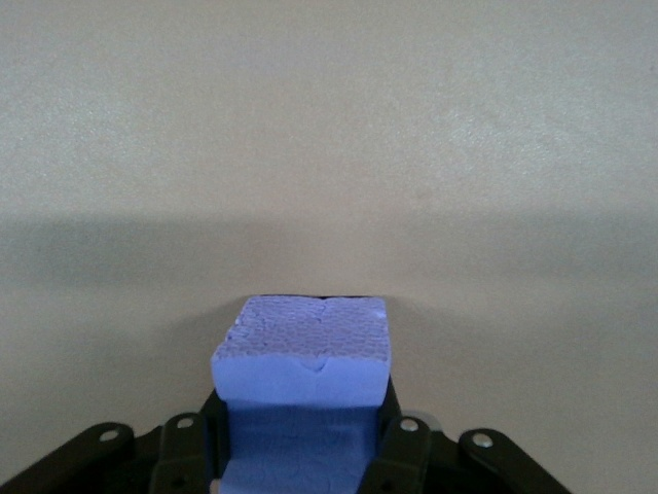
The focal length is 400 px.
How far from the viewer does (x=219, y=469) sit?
12.4 centimetres

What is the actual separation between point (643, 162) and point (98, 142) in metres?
0.24

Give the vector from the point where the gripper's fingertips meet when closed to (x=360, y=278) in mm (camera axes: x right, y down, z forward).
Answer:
(23, -50, 14)

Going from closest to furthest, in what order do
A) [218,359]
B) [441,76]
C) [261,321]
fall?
1. [218,359]
2. [261,321]
3. [441,76]

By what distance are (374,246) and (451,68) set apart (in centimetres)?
8.1

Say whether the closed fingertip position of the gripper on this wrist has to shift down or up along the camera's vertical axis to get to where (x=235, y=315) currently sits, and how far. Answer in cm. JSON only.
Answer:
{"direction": "up", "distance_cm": 3.3}

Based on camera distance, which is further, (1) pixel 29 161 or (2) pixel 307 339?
(1) pixel 29 161

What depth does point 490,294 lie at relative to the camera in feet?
0.60

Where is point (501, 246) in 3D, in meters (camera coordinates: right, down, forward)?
(0.076, -0.002, 0.178)

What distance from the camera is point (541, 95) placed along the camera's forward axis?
0.17 metres

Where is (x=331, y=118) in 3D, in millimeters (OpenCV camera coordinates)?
(0, -56, 168)

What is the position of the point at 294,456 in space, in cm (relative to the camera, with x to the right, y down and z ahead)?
(-1.2, 6.6, 12.8)

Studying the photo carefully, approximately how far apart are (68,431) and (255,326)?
0.12 meters

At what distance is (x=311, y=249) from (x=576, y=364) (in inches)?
5.42

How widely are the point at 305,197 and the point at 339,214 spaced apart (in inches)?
0.65

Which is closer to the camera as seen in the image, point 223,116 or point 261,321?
point 261,321

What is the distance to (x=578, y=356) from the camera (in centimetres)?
18.8

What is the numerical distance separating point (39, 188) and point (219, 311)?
0.303 feet

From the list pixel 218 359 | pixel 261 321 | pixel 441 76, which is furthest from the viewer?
pixel 441 76

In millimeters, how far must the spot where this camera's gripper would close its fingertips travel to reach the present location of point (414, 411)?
57

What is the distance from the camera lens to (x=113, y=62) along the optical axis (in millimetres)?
162

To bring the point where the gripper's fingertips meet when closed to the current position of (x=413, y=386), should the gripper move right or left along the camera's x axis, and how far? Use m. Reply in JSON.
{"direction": "right", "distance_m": 0.049}

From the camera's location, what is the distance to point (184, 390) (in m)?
0.18

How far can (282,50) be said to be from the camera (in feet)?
0.54

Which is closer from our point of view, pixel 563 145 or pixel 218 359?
pixel 218 359

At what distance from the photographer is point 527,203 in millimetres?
175

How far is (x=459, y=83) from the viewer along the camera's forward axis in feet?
0.55
